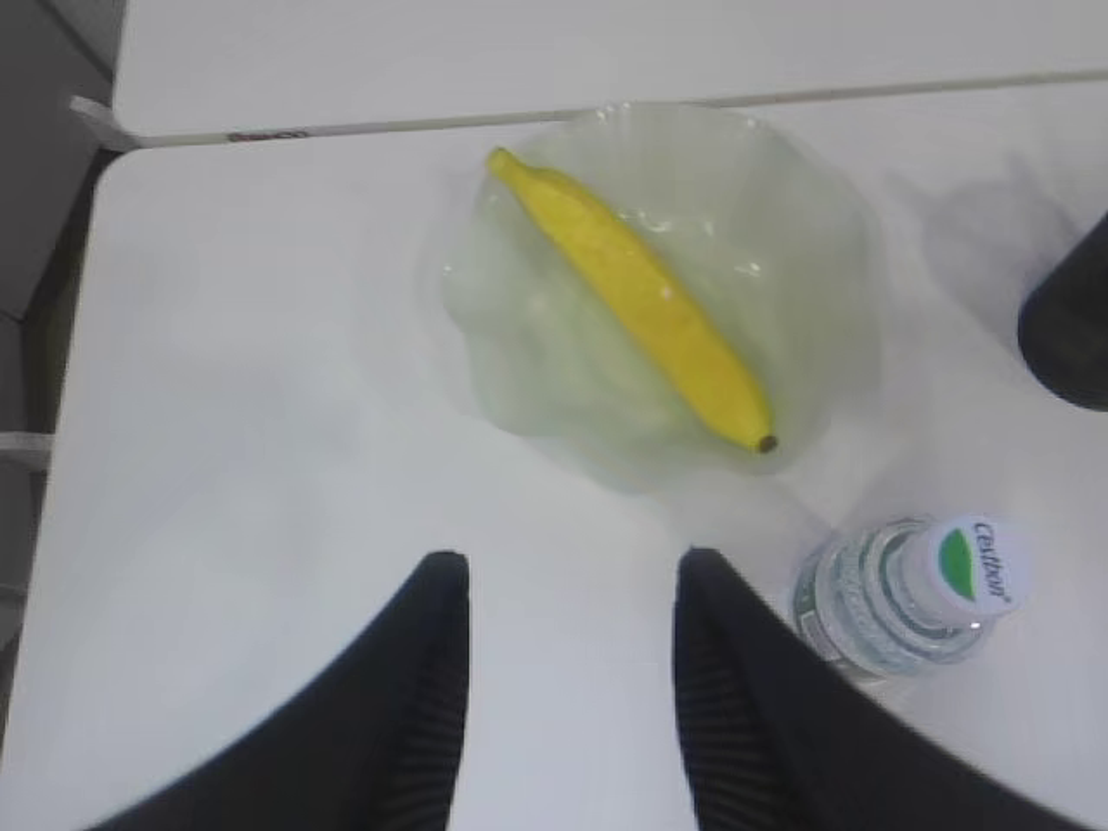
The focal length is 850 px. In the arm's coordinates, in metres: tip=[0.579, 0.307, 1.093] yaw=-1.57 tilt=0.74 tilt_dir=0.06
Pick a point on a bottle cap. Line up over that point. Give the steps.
Bottle cap: pixel (956, 573)
Spot straight below the gripper: (595, 690)
Offset right in the picture ≈ 0.109 m
Offset up in the picture ≈ 0.028 m
Picture right, in the arm's axes = (cos(yaw), sin(yaw)) = (cos(-1.57), sin(-1.57)) = (0.001, -1.000)
Picture up, in the arm's axes = (-sin(yaw), cos(yaw)) = (1.000, 0.001)
Move = offset right * picture right + offset up * picture up = 0.109 * (0.001, -1.000) + 0.028 * (1.000, 0.001) = (0.028, -0.109) m
Target = tip + move = (0.579, 0.307) + (0.028, -0.109) = (0.607, 0.198) m
Length of the move = sqrt(0.028^2 + (-0.109)^2) = 0.113 m
Lined up to begin with (within 0.02 m)? 0.113 >= 0.02, so no
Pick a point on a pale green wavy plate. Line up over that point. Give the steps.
Pale green wavy plate: pixel (814, 243)
Spot straight below the gripper: (595, 690)
Offset right in the picture ≈ 0.118 m
Offset up in the picture ≈ 0.223 m
Picture right, in the arm's axes = (cos(yaw), sin(yaw)) = (cos(-1.57), sin(-1.57)) = (0.001, -1.000)
Picture up, in the arm's axes = (-sin(yaw), cos(yaw)) = (1.000, 0.001)
Move = offset right * picture right + offset up * picture up = 0.118 * (0.001, -1.000) + 0.223 * (1.000, 0.001) = (0.223, -0.118) m
Target = tip + move = (0.579, 0.307) + (0.223, -0.118) = (0.802, 0.189) m
Length of the move = sqrt(0.223^2 + (-0.118)^2) = 0.252 m
Lined up to begin with (within 0.02 m)? 0.252 >= 0.02, so no
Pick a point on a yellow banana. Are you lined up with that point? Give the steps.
Yellow banana: pixel (641, 303)
Spot straight below the gripper: (595, 690)
Offset right in the picture ≈ 0.026 m
Offset up in the picture ≈ 0.189 m
Picture right, in the arm's axes = (cos(yaw), sin(yaw)) = (cos(-1.57), sin(-1.57)) = (0.001, -1.000)
Picture up, in the arm's axes = (-sin(yaw), cos(yaw)) = (1.000, 0.001)
Move = offset right * picture right + offset up * picture up = 0.026 * (0.001, -1.000) + 0.189 * (1.000, 0.001) = (0.189, -0.026) m
Target = tip + move = (0.579, 0.307) + (0.189, -0.026) = (0.768, 0.281) m
Length of the move = sqrt(0.189^2 + (-0.026)^2) = 0.191 m
Lined up (within 0.02 m)? 0.191 >= 0.02, so no
